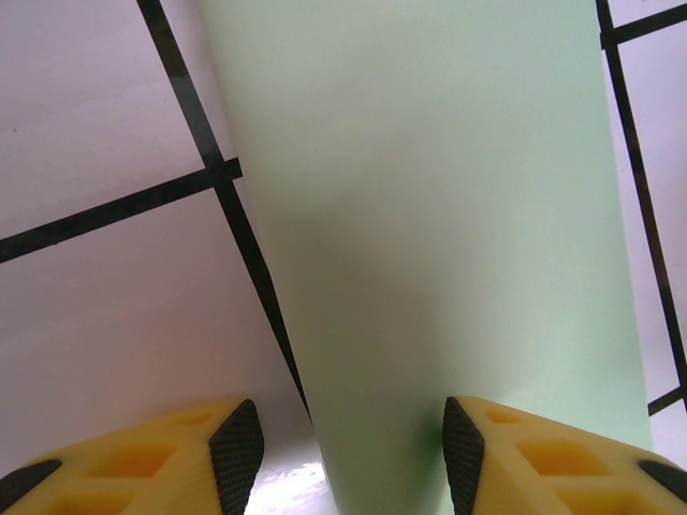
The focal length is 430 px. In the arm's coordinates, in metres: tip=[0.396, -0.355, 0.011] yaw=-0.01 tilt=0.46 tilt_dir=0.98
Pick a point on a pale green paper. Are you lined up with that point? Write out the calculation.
Pale green paper: pixel (423, 142)
Going straight down, the gripper lands at: (346, 412)
Gap right in the image ≈ 0.017 m
Gap up in the image ≈ 0.060 m
Image right, in the arm's axes = (cos(yaw), sin(yaw)) = (cos(-0.01), sin(-0.01)) = (1.000, -0.010)
Image up, in the arm's axes = (-sin(yaw), cos(yaw)) = (0.010, 1.000)
Move = gap right × image right + gap up × image up = 0.017 × (1.000, -0.010) + 0.060 × (0.010, 1.000) = (0.018, 0.060) m
Target = tip + move = (0.396, -0.355) + (0.018, 0.060) = (0.414, -0.295) m
Length of the move = √(0.018² + 0.060²) = 0.063 m
Lined up (within 0.02 m)? 0.063 ≥ 0.02, so no
